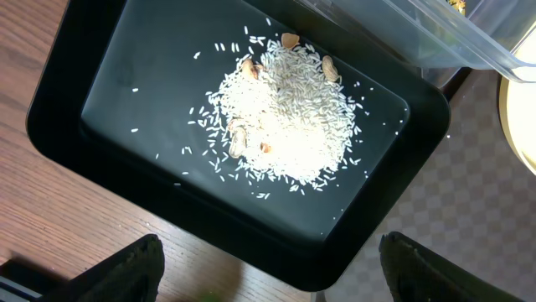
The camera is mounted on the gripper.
**Question:** Estimate how far the black tray @ column 296, row 234 sits to the left or right of the gripper tips.
**Answer:** 1.0 inches right

**Question:** Along the approach direction, how far must the gripper still advance to reach the black tray @ column 296, row 234?
**Answer:** 4.9 inches

